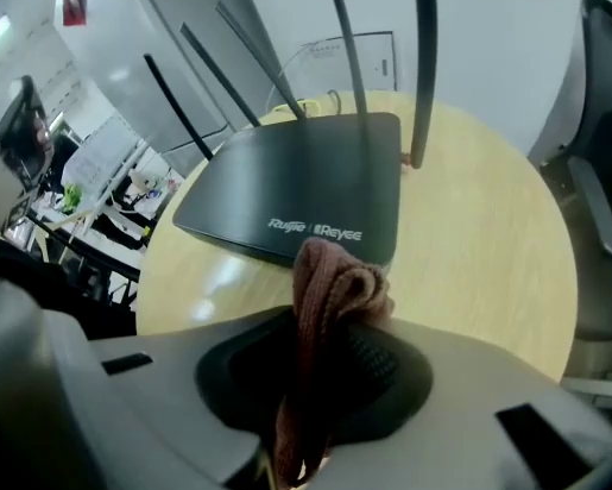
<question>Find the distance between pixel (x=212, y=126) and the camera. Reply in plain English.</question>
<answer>Maybe 45.8 centimetres.</answer>
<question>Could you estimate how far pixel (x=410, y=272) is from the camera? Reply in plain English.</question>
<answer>About 12.7 centimetres from the camera.</answer>
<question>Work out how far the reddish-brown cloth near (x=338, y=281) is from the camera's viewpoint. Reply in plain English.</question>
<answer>It's 9.1 centimetres away.</answer>
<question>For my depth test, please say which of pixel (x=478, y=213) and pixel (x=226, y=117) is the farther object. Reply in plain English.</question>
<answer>Pixel (x=226, y=117) is farther.</answer>
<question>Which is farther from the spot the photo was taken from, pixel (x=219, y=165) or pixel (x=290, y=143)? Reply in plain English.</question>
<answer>Pixel (x=219, y=165), it's more distant.</answer>
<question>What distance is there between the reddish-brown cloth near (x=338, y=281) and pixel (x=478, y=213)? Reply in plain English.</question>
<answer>Looks like 14.8 centimetres.</answer>
